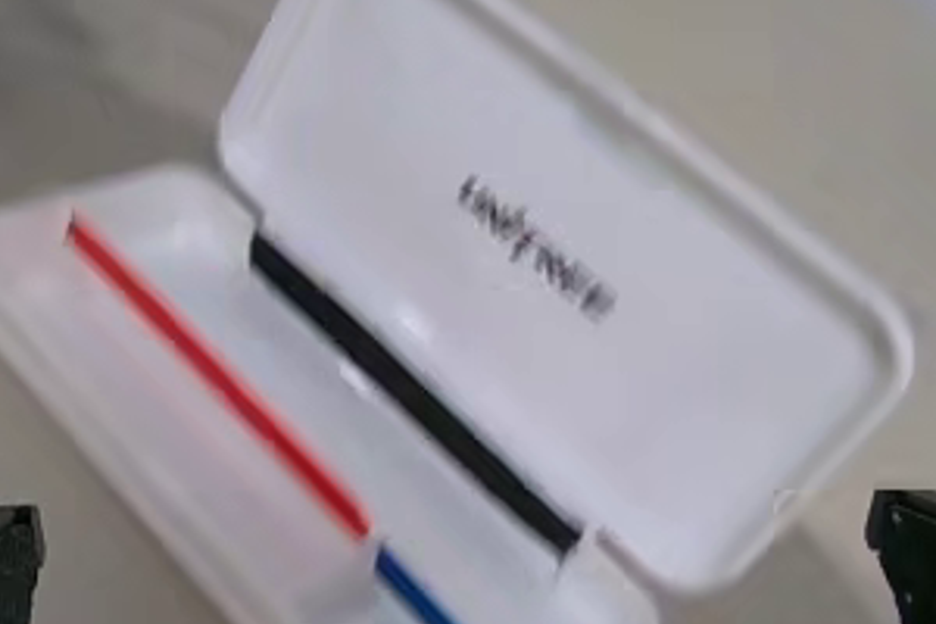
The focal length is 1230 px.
For my lab report, what is the width of the case located at [663, 354]? I need it in centimetres. Answer in JSON. -> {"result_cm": 15.6}
